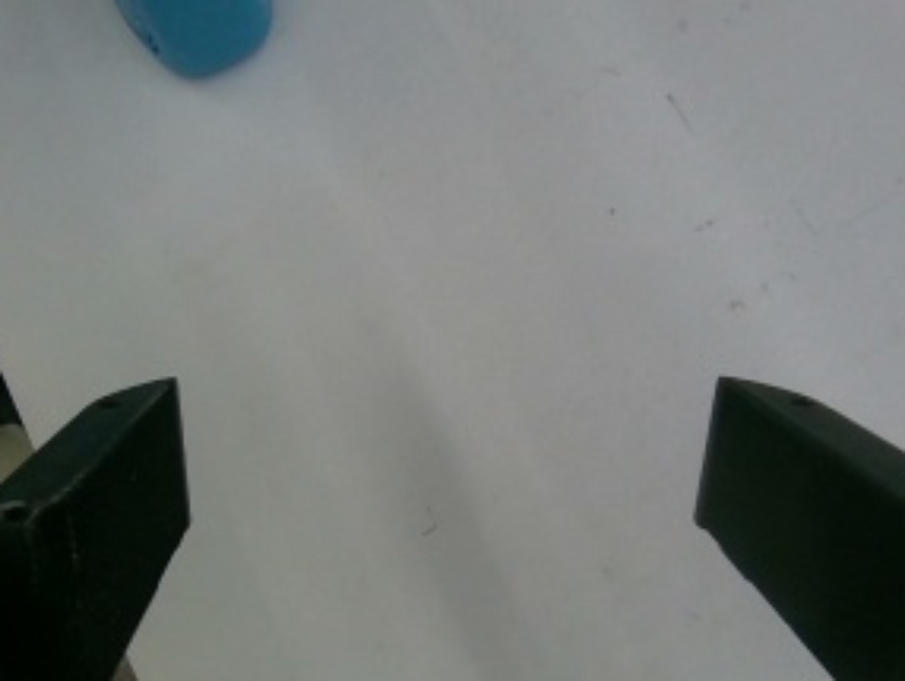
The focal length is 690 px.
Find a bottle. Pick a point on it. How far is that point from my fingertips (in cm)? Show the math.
Where the fingertips would meet: at (433, 419), depth ≈ 11.2 cm
Bottle: at (191, 33), depth ≈ 21.1 cm
Forward = object depth - fingertip depth = 21.1 - 11.2 = 9.9 cm
Right of the fingertips ≈ -6.7 cm
Down from the fingertips ≈ -11.3 cm
Straight-line distance = √(forward² + right² + down²) = √(9.9² + (-6.7)² + (-11.3)²) = 16.4 cm
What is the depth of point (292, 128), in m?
0.23
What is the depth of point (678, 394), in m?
0.21
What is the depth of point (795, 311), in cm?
21.0
